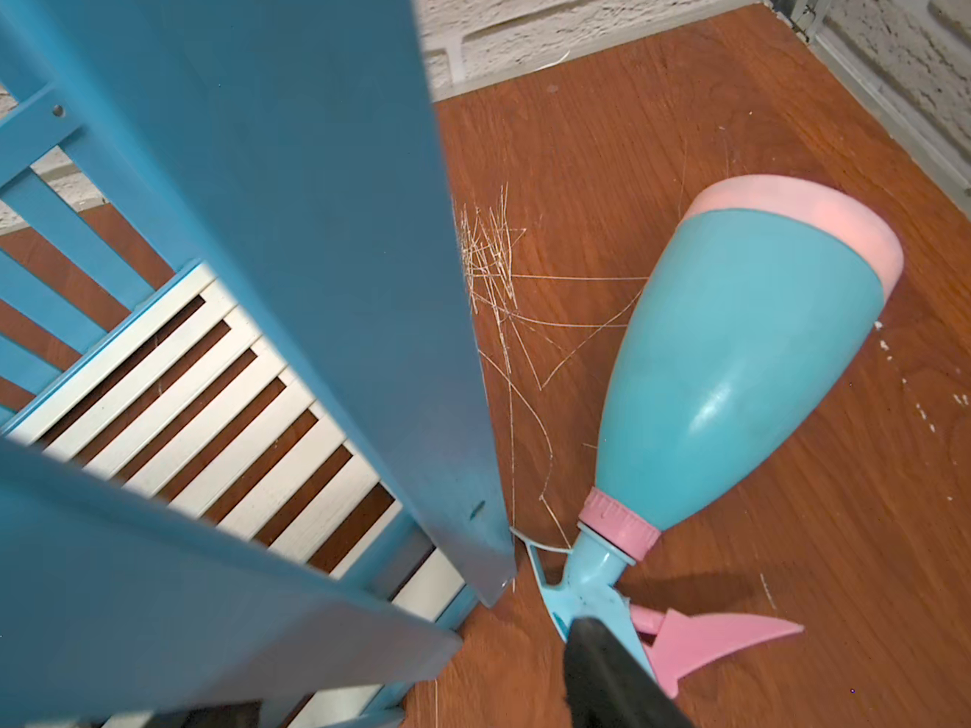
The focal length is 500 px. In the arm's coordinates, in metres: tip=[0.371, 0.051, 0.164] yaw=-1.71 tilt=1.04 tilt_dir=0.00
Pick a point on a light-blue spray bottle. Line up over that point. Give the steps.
Light-blue spray bottle: at (746, 348)
Where the gripper would land: (503, 681)
Gap right in the image ≈ 0.107 m
Gap up in the image ≈ 0.098 m
Image right, in the arm's axes = (cos(yaw), sin(yaw)) = (cos(-1.71), sin(-1.71)) = (-0.139, -0.990)
Image up, in the arm's axes = (-sin(yaw), cos(yaw)) = (0.990, -0.139)
Move = gap right * image right + gap up * image up = 0.107 * (-0.139, -0.990) + 0.098 * (0.990, -0.139) = (0.082, -0.120) m
New position = tip + move = (0.371, 0.051) + (0.082, -0.120) = (0.453, -0.069) m
Distance to move = sqrt(0.082^2 + (-0.120)^2) = 0.145 m
Lined up to begin with (within 0.02 m)? 0.145 >= 0.02, so no
